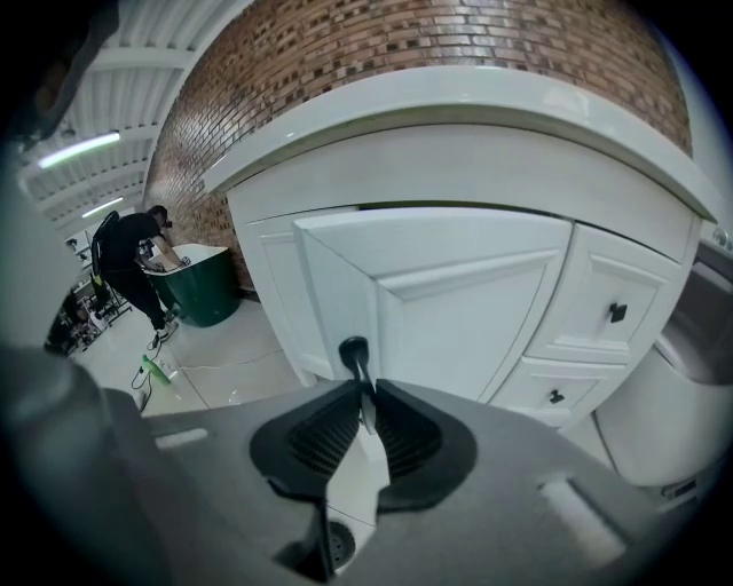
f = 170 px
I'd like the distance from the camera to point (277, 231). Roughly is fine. Looks like 0.31 m.
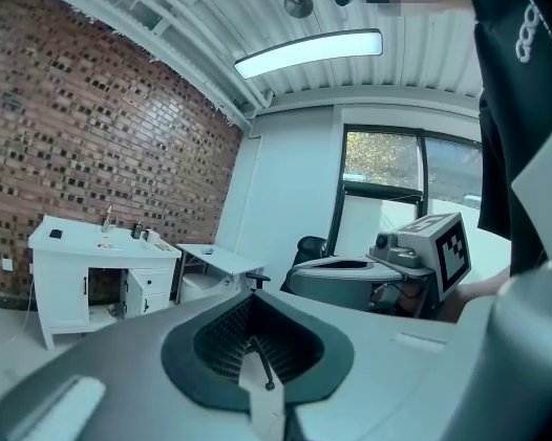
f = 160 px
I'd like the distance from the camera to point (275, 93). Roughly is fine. Looks like 1.86 m.
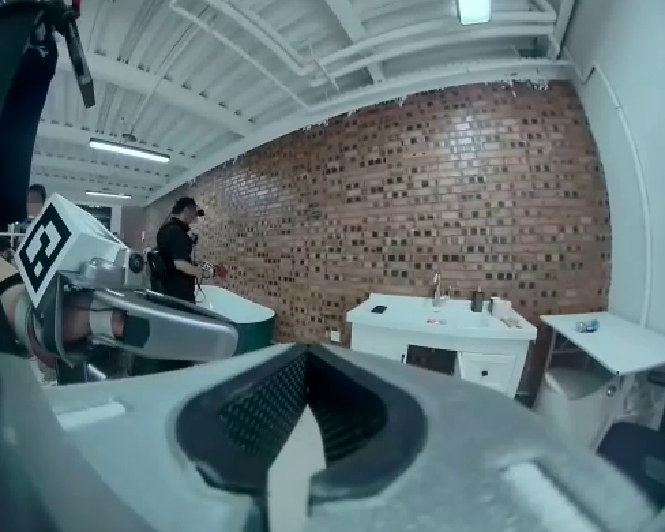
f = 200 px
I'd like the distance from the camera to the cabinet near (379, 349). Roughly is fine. Looks like 1.20 m.
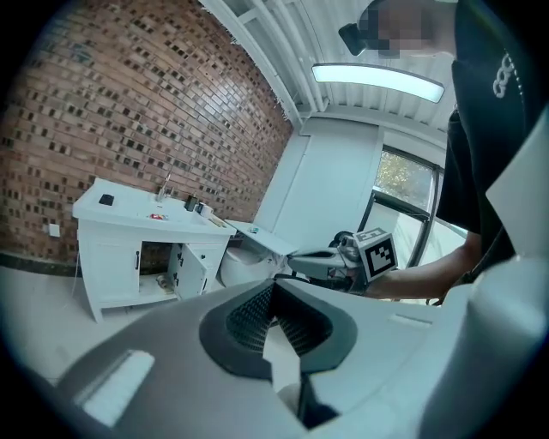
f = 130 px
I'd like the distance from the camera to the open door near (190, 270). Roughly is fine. Looks like 0.69 m.
